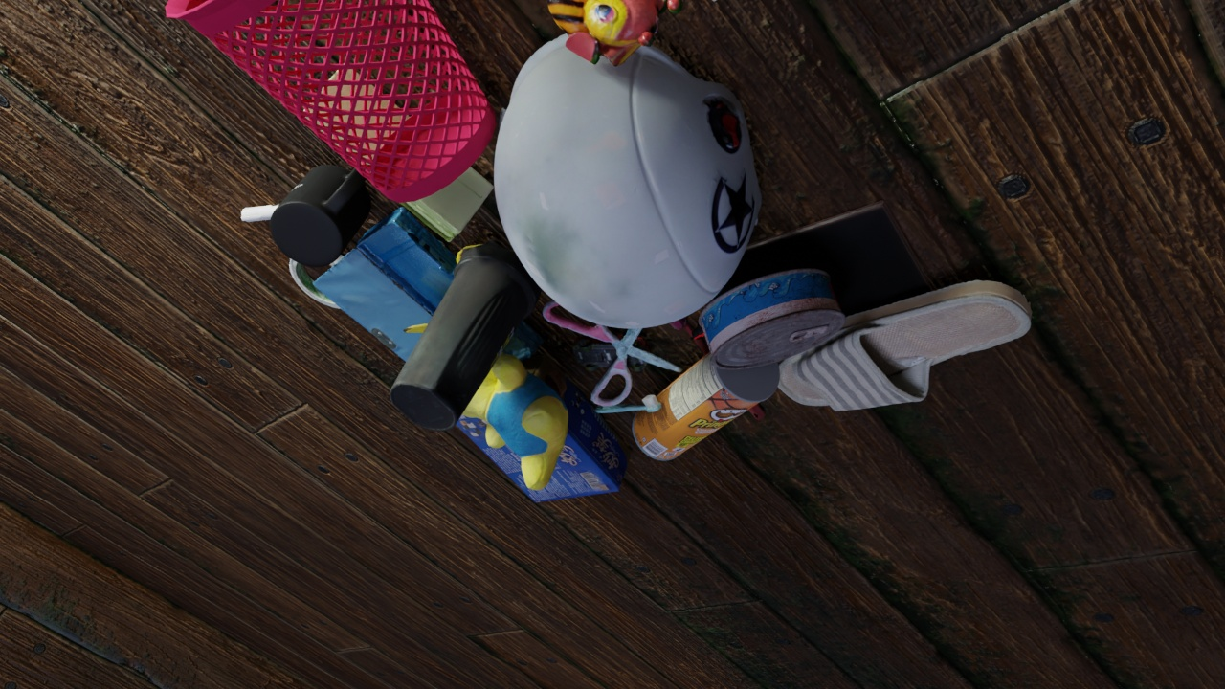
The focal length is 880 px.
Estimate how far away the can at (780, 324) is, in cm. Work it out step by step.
Edge pixels: (708, 346), (835, 296)
True size across the view ≈ 12.9 cm
Size in pixels = √((835 - 708)² + (346 - 296)²) = 136 px
Distance = focal length · true size / size in pixels = 880 · 12.9 / 136 = 83.5 cm
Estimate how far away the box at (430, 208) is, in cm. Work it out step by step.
Edge pixels: (323, 90), (477, 210)
True size across the view ≈ 19.4 cm
Size in pixels = √((477 - 323)² + (210 - 90)²) = 195 px
Distance = focal length · true size / size in pixels = 880 · 19.4 / 195 = 87.5 cm
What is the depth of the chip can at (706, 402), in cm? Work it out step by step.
Edge pixels: (642, 452), (778, 365)
True size across the view ≈ 17.9 cm
Size in pixels = √((778 - 642)² + (452 - 365)²) = 161 px
Distance = focal length · true size / size in pixels = 880 · 17.9 / 161 = 97.8 cm
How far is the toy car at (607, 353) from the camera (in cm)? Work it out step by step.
Edge pixels: (574, 353), (645, 342)
True size across the view ≈ 8.3 cm
Size in pixels = √((645 - 574)² + (353 - 342)²) = 72 px
Distance = focal length · true size / size in pixels = 880 · 8.3 / 72 = 101.4 cm
